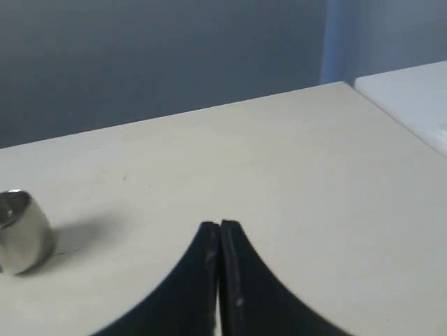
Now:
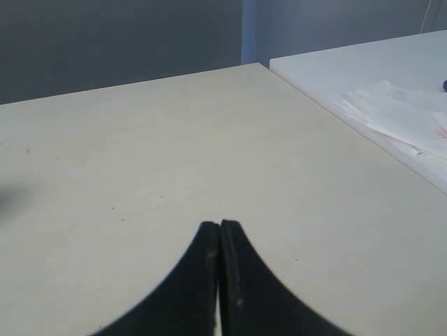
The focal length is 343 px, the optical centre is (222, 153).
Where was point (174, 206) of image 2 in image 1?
[257, 246]
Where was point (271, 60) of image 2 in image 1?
[357, 79]
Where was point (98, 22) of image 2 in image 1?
[182, 45]
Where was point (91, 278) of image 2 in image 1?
hidden
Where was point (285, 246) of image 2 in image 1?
[377, 306]
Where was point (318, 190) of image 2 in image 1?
[414, 240]
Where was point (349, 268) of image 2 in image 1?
out of view
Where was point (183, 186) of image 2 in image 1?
[265, 225]
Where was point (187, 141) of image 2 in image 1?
[268, 172]
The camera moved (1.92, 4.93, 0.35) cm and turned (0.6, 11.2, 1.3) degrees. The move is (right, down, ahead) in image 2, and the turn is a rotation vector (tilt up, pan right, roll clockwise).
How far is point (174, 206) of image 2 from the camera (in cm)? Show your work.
In image 1: (257, 246)
Lens distortion: small
Without the rotation = (257, 246) rotated by (-0.6, -11.2, -1.3) degrees = (192, 250)
Parallax in y = 250 - 206 = 44 px
Pixels from centre = 250 - 153 = 97 px
Depth = (focal length * move down - pixels from centre * move ahead) / parallax = (343 * 4.93 - 97 * 0.35) / 44 = (1690.99 - 33.95) / 44 = 1657.04 / 44 = 37.7 cm
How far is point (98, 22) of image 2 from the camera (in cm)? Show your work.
In image 1: (182, 45)
Lens distortion: small
Without the rotation = (182, 45) rotated by (-0.6, -11.2, -1.3) degrees = (109, 46)
Parallax in y = 46 - 22 = 24 px
Pixels from centre = 46 - 153 = -107 px
Depth = (focal length * move down - pixels from centre * move ahead) / parallax = (343 * 4.93 - (-107) * 0.35) / 24 = (1690.99 - (-37.45)) / 24 = 1728.44 / 24 = 72.0 cm
